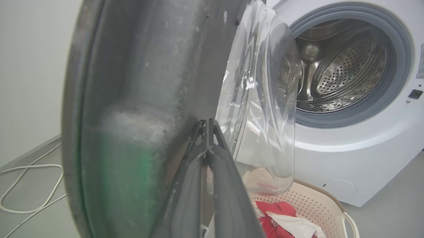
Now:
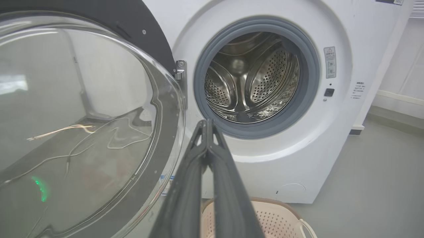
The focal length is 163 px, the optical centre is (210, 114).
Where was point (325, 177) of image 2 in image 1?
[383, 184]
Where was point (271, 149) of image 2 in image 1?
[330, 141]
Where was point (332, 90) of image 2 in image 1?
[420, 92]
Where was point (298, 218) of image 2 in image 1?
[343, 211]
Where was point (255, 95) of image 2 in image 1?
[323, 86]
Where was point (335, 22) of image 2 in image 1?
out of view
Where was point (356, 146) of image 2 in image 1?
out of view
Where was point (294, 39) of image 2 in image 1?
[389, 31]
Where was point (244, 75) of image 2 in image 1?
[316, 63]
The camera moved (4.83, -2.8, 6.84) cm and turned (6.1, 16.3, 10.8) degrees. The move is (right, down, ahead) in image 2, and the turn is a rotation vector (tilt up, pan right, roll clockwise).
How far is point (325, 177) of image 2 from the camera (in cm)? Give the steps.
Same point in image 1: (383, 184)
Lens distortion: too large to triangulate
Estimated depth ~ 56.3 cm
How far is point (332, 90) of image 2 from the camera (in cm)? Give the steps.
Same point in image 1: (420, 92)
Lens distortion: too large to triangulate
Estimated depth ~ 44.1 cm
